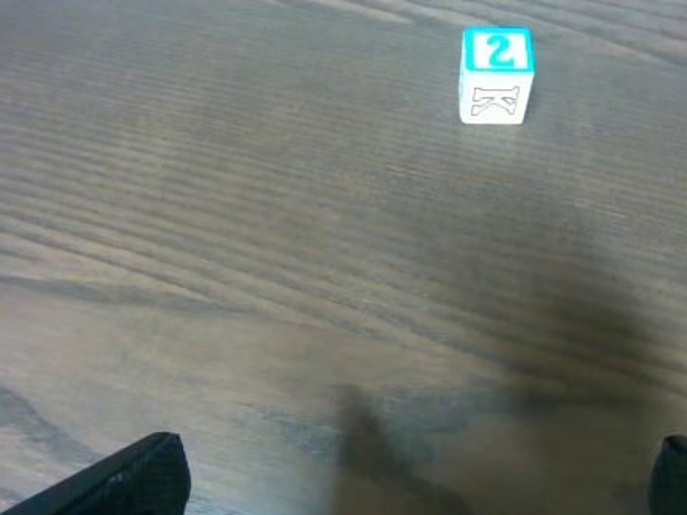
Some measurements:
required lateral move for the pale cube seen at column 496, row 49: Right.
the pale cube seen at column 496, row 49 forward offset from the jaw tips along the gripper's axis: 0.169 meters.
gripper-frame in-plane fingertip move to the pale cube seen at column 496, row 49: Right by 0.035 meters, then up by 0.066 meters.
